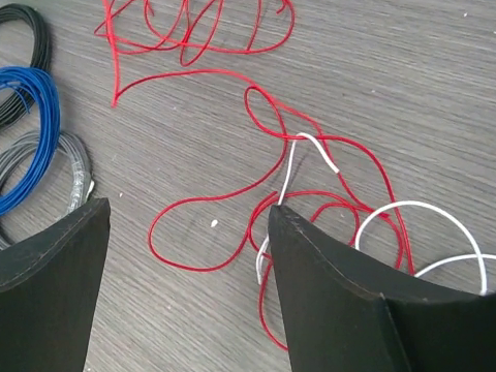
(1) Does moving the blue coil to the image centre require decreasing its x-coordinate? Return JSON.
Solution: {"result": "no"}
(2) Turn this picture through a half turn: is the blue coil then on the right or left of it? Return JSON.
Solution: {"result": "right"}
